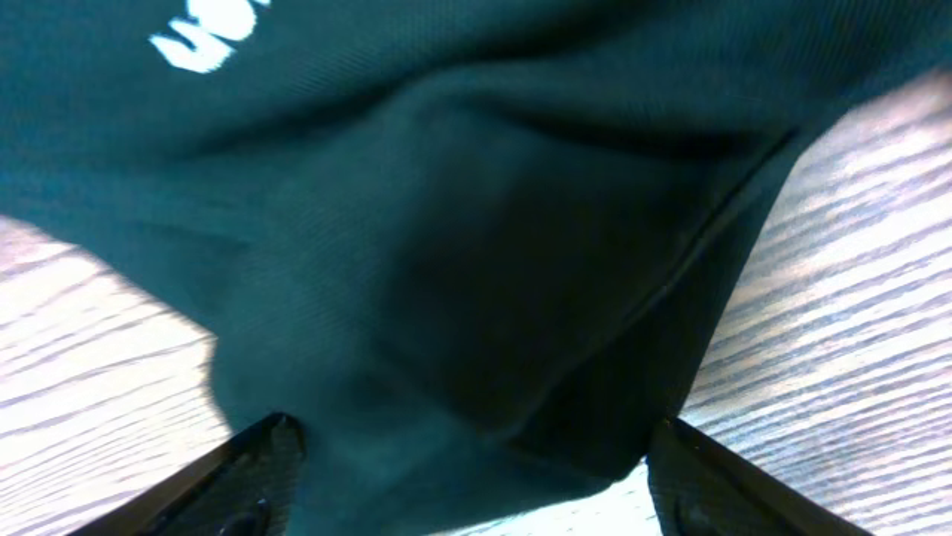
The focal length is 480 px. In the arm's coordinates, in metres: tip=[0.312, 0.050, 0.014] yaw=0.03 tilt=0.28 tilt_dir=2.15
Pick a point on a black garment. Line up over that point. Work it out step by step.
Black garment: pixel (444, 198)
Going straight down, the gripper lands at: (473, 432)
Gap right in the picture ≈ -0.007 m
Gap up in the picture ≈ 0.047 m
Picture right, in the arm's axes = (cos(yaw), sin(yaw)) = (cos(0.03), sin(0.03)) = (1.000, 0.030)
Picture up, in the arm's axes = (-sin(yaw), cos(yaw)) = (-0.030, 1.000)
Move = gap right · picture right + gap up · picture up = -0.007 · (1.000, 0.030) + 0.047 · (-0.030, 1.000) = (-0.008, 0.047) m
New position = tip + move = (0.312, 0.050) + (-0.008, 0.047) = (0.304, 0.097) m
Distance to move = √((-0.008)² + 0.047²) = 0.048 m
Already lined up (within 0.02 m)? 0.048 ≥ 0.02, so no
